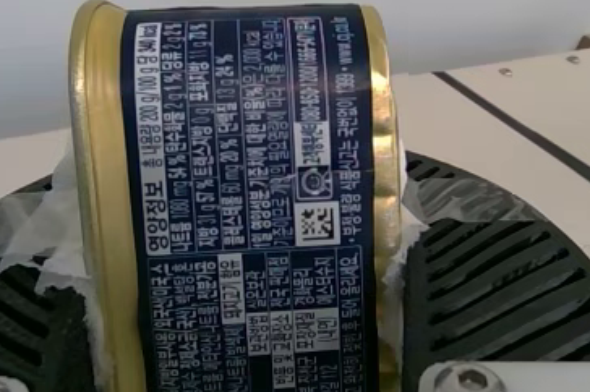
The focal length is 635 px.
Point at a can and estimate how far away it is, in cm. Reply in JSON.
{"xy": [257, 266], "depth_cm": 9.6}
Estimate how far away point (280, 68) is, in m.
0.095
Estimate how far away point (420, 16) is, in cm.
60.5
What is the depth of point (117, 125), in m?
0.092
